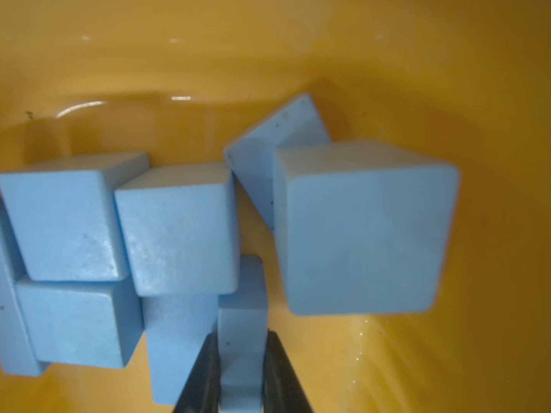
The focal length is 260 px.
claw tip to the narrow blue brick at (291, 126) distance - 7.3 centimetres.
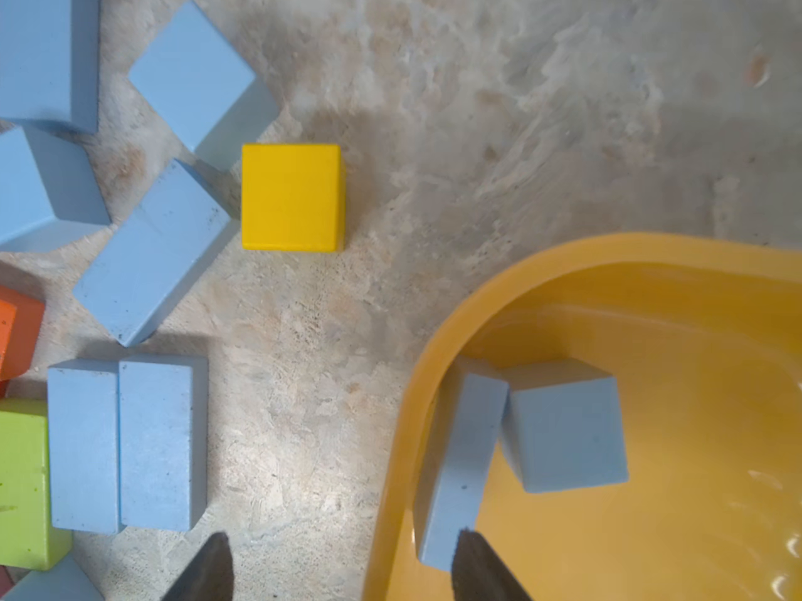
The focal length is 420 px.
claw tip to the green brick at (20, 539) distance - 15.4 centimetres.
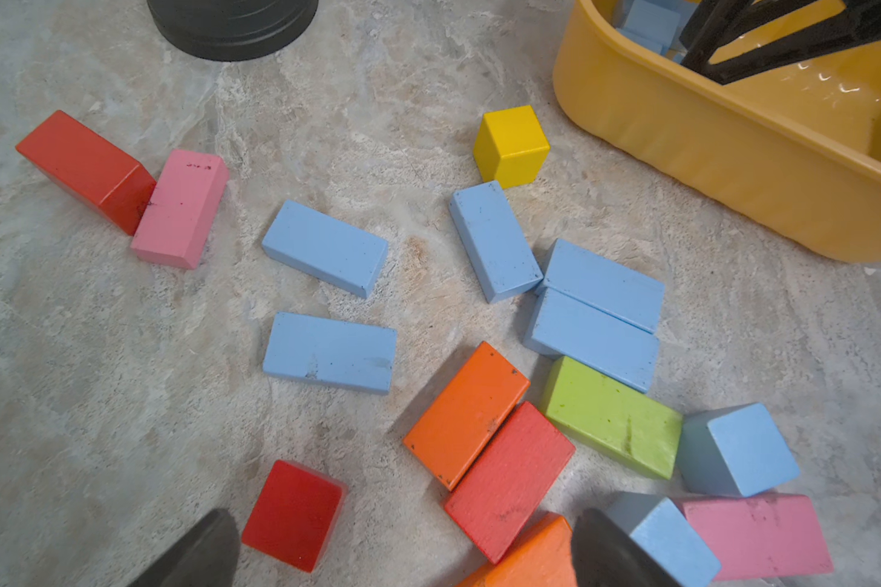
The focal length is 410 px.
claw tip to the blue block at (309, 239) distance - 13.9 centimetres.
